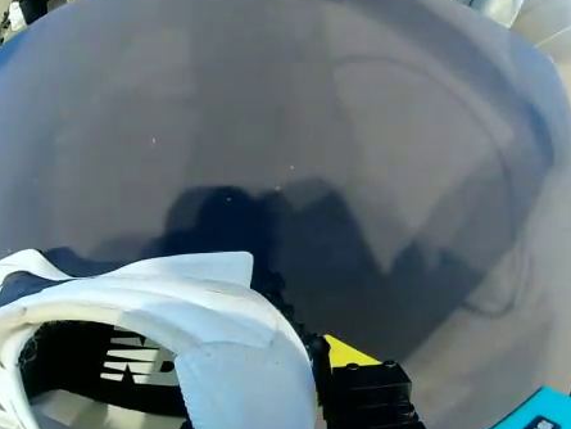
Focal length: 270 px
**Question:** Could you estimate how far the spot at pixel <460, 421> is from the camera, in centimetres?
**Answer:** around 20.2 cm

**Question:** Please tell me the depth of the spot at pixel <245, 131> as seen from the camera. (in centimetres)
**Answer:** around 19.7 cm

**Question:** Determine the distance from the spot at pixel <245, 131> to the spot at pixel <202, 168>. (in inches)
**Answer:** around 1.7 in

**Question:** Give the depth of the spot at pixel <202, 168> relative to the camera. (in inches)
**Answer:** around 7.5 in

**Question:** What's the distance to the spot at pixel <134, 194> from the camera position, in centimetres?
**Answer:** around 18.2 cm

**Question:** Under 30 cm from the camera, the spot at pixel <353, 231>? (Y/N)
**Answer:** Y

